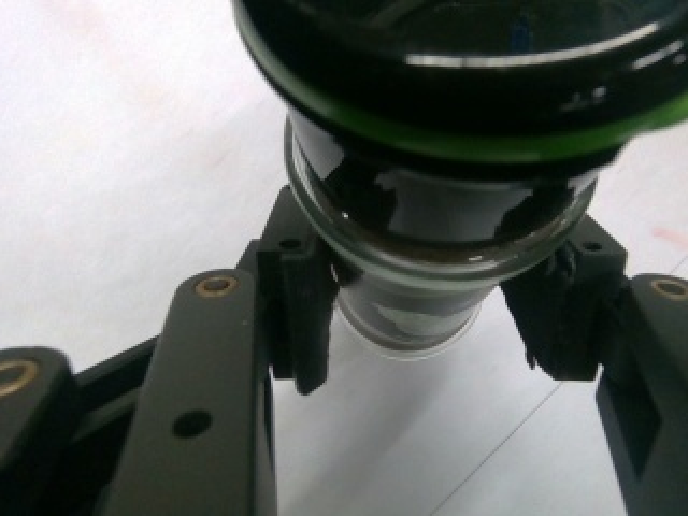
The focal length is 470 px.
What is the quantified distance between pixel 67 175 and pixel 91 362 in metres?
0.072

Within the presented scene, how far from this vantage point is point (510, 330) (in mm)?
156

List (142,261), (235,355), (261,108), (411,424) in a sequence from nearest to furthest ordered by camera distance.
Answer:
(235,355)
(411,424)
(142,261)
(261,108)

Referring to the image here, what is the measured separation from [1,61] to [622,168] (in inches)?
10.07

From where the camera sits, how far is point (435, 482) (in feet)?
0.453

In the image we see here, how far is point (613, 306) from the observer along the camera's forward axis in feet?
0.255

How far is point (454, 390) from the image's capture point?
0.488 feet

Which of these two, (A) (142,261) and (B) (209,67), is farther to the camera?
(B) (209,67)

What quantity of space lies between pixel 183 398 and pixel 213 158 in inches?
5.54

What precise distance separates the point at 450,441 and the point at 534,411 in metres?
0.030

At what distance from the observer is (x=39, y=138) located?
18.5cm

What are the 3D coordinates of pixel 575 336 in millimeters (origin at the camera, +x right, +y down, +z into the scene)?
(43, 14, 82)

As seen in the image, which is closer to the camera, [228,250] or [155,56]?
[228,250]

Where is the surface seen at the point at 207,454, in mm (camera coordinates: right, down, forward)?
(-14, 21, 50)

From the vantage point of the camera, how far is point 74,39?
0.204m

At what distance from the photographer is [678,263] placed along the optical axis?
16.5cm

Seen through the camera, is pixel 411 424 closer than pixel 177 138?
Yes

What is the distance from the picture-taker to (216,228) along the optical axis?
0.564 feet

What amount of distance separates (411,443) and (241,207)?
0.332 ft

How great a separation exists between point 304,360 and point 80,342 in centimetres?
10.5

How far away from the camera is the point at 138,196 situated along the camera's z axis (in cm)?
17.6

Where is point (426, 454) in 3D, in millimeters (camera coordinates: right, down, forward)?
(26, 61, 141)

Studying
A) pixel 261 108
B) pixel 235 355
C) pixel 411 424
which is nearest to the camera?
pixel 235 355
